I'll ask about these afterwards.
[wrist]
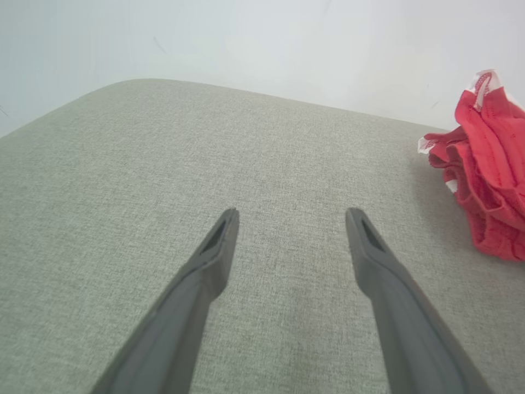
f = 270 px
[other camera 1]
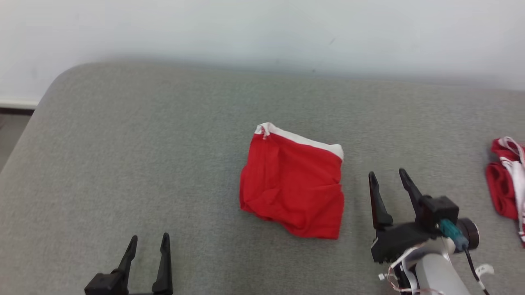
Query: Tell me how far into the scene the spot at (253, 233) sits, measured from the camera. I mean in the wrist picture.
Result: That's 19.4 cm.
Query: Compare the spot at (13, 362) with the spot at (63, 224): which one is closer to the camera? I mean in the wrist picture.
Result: Going with the spot at (13, 362).
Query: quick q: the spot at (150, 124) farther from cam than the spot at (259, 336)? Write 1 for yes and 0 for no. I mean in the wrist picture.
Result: 1
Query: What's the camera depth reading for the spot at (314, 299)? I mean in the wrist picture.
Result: Looks like 16.1 cm.
